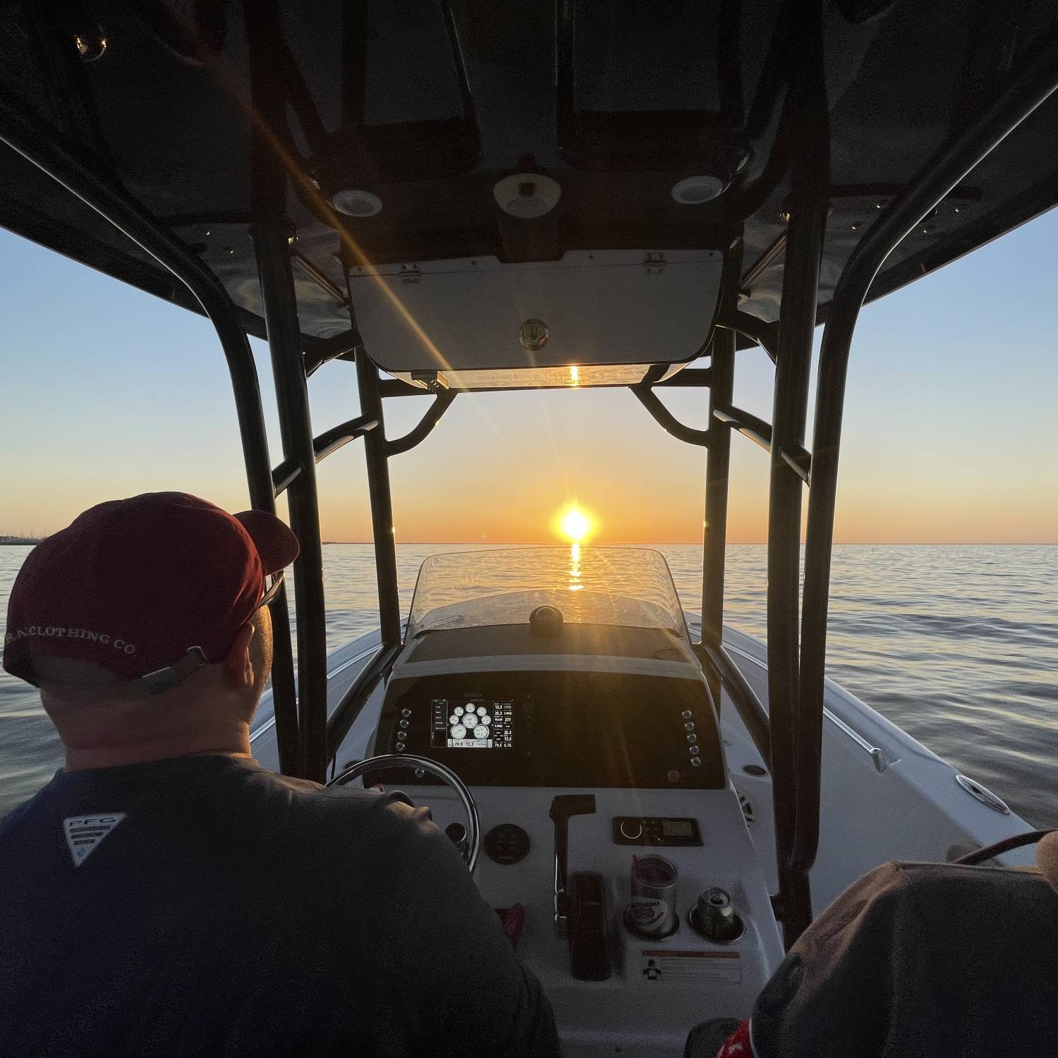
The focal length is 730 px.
Check which of the boat windshield and the overhead storage hatch is farther from the camera. the boat windshield
Is the black control lever @ (563, 850) in excess of 3 m from the lens? Yes or no? no
how far away is the dashboard panel from the camera in this shot
(Unit: m) about 1.56 m
Depth of the surface at (154, 33) from the viewer? (Unit: m) about 1.15 m
Let me know the depth of the surface at (783, 53). (Unit: m) about 1.20 m
Which sits closer to the camera, the surface at (633, 793) or the surface at (628, 324), in this frame? the surface at (633, 793)
The surface at (154, 33) to the black control lever @ (563, 850), how far? (Unit: m) about 1.55 m
